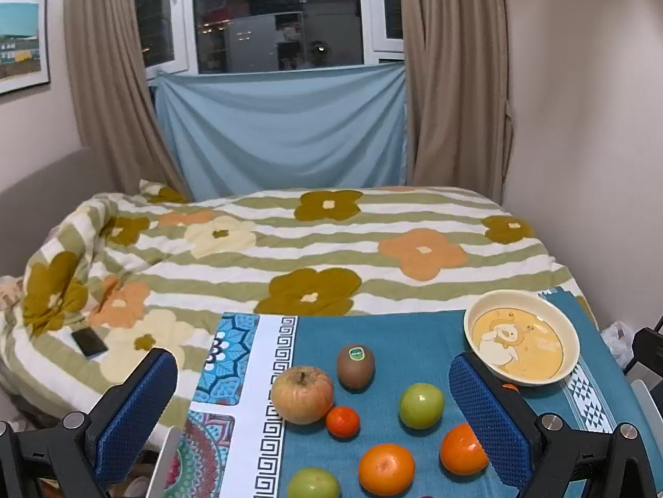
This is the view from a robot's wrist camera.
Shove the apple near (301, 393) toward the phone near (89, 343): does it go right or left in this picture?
left

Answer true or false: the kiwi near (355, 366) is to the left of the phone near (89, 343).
false

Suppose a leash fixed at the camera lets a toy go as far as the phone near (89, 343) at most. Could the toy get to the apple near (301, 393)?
yes

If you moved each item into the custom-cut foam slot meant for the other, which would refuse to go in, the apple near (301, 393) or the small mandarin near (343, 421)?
the apple

